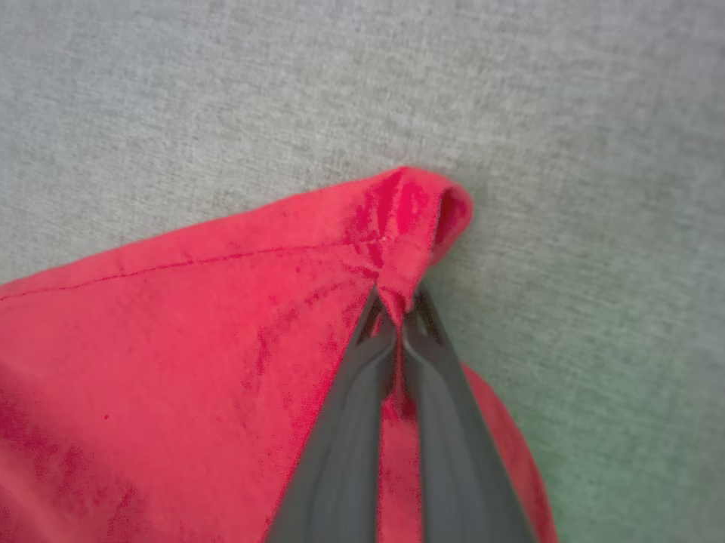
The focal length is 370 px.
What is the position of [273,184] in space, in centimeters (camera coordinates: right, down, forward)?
(-2.5, -2.5, 10.8)

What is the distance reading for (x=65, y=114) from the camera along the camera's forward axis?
5.06 inches

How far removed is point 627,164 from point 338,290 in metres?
0.078

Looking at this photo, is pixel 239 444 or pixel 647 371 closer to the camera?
pixel 647 371

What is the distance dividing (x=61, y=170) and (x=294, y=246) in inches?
3.60

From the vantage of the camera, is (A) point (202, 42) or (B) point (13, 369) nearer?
(A) point (202, 42)

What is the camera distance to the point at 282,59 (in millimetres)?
105

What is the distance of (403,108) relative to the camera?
0.316 ft

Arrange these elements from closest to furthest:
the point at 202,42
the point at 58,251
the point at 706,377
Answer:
the point at 706,377, the point at 202,42, the point at 58,251

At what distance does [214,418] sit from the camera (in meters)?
0.118

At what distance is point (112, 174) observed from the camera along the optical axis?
124mm

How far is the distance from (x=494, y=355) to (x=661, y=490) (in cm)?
5.5

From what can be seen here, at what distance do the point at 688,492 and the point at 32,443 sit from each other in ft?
0.705

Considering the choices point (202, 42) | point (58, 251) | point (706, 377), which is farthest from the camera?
point (58, 251)

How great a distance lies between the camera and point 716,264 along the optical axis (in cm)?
7.8

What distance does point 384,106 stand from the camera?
0.320 feet

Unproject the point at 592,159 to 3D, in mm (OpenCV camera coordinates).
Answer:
(56, -27, 84)

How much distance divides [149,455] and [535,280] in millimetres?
133

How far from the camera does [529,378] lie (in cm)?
9.3

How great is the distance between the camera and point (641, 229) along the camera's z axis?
0.270 ft

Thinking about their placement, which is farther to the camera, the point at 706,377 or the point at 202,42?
the point at 202,42

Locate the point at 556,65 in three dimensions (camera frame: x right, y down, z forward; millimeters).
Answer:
(48, -51, 85)

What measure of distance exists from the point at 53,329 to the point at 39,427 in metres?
0.040
